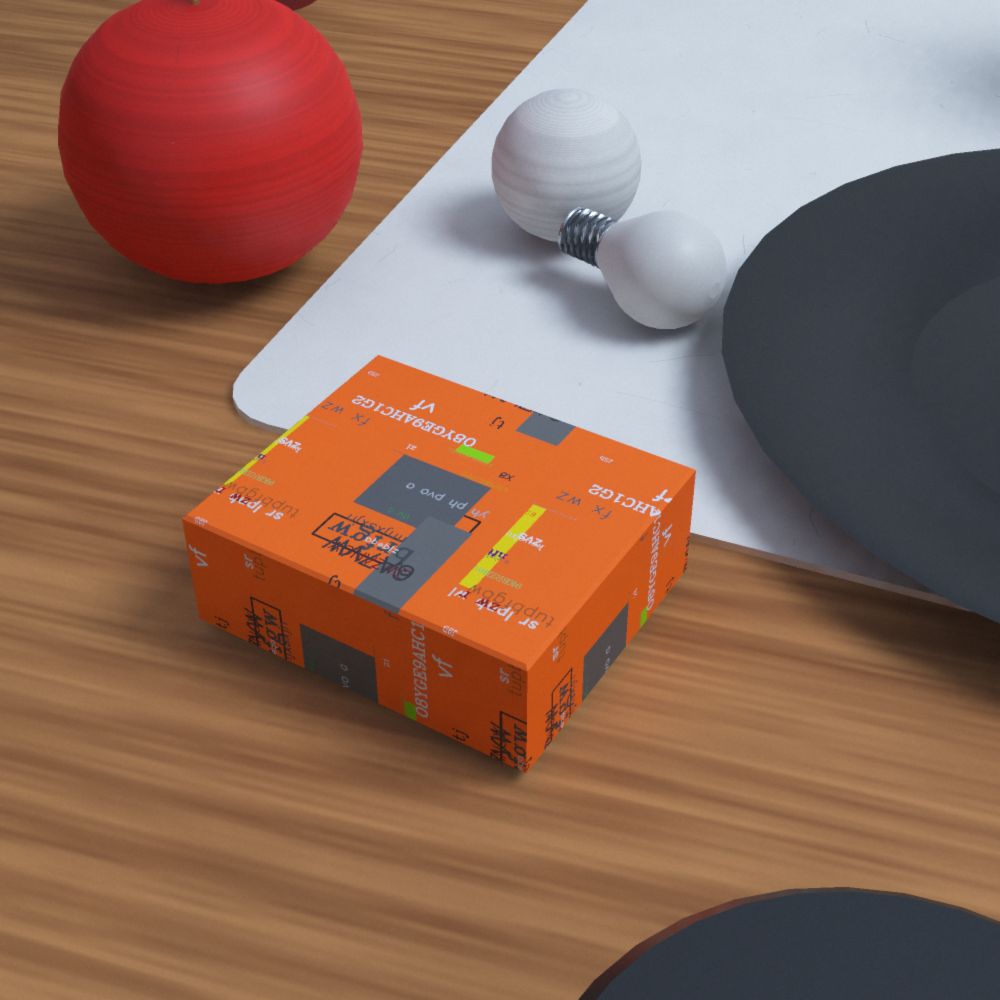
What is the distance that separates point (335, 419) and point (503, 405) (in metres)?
0.037

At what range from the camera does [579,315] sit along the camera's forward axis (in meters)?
0.424

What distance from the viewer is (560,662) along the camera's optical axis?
0.966 ft

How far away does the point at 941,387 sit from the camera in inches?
15.37

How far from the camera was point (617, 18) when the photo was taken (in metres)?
0.579

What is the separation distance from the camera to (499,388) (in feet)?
1.305

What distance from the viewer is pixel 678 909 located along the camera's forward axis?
0.914 feet

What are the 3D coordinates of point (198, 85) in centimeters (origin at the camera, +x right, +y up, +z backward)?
(-7.4, 10.2, -38.5)

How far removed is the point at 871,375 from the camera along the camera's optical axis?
388 mm

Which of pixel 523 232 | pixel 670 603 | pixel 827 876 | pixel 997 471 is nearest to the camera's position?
pixel 827 876

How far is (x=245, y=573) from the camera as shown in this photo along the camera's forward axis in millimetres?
313

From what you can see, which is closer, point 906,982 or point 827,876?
point 906,982

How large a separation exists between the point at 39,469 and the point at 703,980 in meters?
0.274

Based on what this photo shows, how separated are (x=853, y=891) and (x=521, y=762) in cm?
15.3

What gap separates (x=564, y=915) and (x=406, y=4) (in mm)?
415

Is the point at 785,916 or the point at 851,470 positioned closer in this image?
the point at 785,916

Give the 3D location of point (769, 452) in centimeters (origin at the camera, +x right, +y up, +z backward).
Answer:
(6.1, 1.1, -35.2)

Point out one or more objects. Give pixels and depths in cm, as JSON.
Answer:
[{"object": "box", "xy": [444, 554], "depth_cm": 30.4}, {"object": "ball", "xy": [564, 160], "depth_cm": 42.3}]
